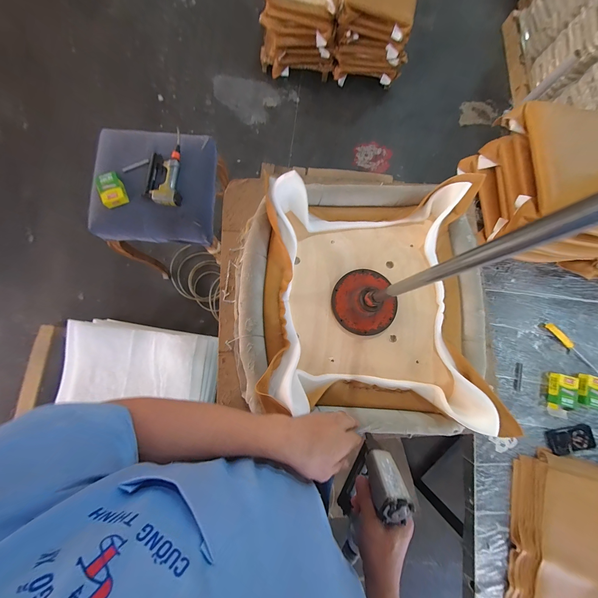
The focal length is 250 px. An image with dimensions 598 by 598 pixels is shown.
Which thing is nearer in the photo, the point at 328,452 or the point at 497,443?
the point at 328,452

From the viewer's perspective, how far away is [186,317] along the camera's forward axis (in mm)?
1671

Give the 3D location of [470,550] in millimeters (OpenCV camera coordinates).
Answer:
(582, 853, 852)

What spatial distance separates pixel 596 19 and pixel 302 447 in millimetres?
2744

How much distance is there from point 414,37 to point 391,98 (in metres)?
0.475

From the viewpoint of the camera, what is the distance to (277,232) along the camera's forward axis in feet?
1.742

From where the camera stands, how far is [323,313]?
556 millimetres

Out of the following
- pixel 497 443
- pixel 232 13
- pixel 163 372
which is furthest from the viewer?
pixel 232 13

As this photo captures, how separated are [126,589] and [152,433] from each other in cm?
16.2

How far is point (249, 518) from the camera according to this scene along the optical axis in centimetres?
23.8

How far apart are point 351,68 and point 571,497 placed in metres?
2.430

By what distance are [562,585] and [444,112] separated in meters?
2.573

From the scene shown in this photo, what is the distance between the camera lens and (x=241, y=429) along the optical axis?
33.4 cm

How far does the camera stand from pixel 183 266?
5.411ft

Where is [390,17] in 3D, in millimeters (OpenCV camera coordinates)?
(510, -1579, 1408)

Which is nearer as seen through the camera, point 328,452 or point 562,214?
point 562,214

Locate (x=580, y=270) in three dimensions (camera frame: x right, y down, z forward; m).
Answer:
(1.093, -0.109, 0.975)

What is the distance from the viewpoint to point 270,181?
49.1cm

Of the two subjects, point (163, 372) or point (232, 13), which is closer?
point (163, 372)

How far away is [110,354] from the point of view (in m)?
1.092

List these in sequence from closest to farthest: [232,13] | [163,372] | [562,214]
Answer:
1. [562,214]
2. [163,372]
3. [232,13]

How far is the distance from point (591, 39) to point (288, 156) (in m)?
1.890

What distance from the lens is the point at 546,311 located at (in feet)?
3.203
